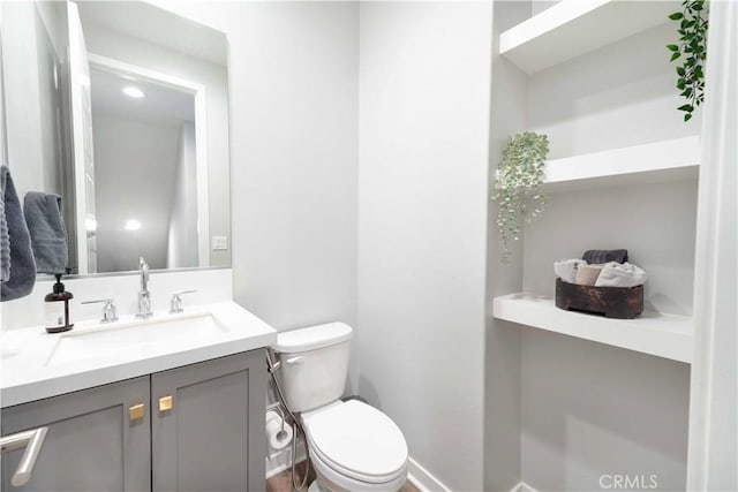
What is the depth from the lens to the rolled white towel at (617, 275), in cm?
97.3
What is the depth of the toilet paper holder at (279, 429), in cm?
135.8
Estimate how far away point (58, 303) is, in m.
1.00
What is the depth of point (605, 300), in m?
0.99
